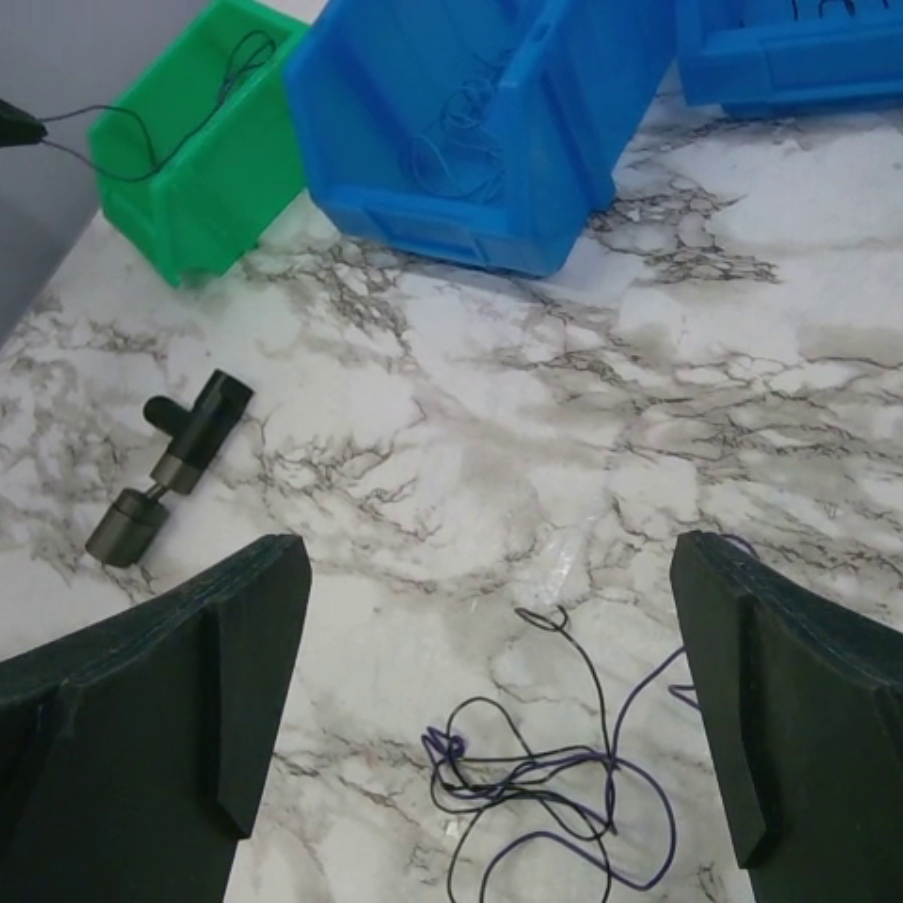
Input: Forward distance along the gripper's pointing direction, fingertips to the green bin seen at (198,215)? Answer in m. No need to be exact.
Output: 0.34 m.
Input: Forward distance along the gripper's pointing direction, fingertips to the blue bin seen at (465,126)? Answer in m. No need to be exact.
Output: 0.38 m.
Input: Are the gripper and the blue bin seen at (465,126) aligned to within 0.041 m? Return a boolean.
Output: False
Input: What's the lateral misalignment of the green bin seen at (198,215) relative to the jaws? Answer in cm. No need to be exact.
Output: Left by 20 cm.
